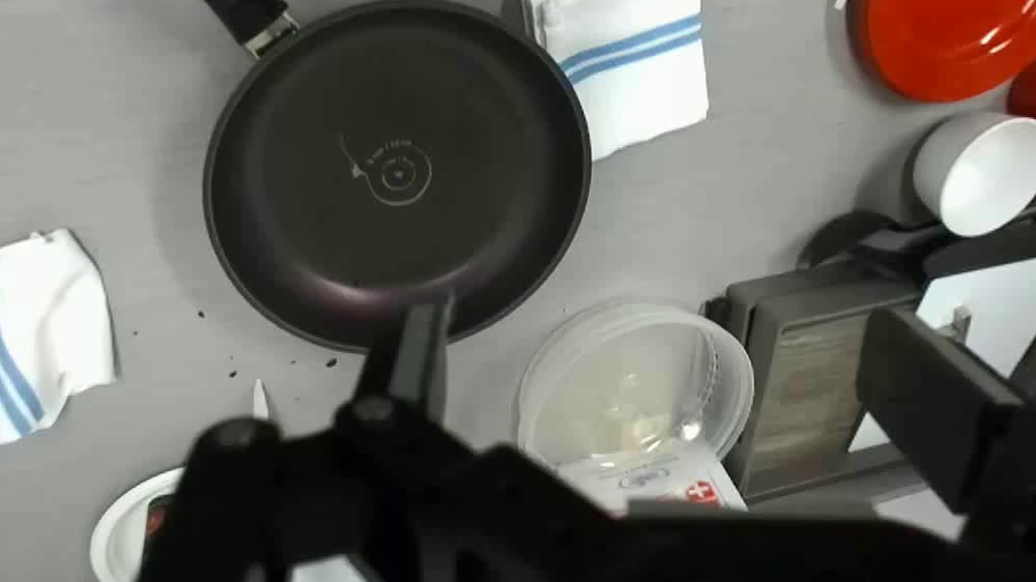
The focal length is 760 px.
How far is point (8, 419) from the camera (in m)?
0.67
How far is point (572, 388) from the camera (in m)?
0.78
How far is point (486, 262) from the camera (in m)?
0.69
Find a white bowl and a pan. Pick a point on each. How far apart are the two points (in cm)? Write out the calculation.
White bowl: at (987, 151), depth ≈ 73.7 cm
Pan: at (398, 167), depth ≈ 64.3 cm
Difference in the image plane ≈ 55.8 cm
Depth difference = 73.7 - 64.3 = 9.4 cm
Distance = sqrt(difference in the image plane^2 + depth difference^2) = sqrt(55.8^2 + 9.4^2) = 56.6 cm
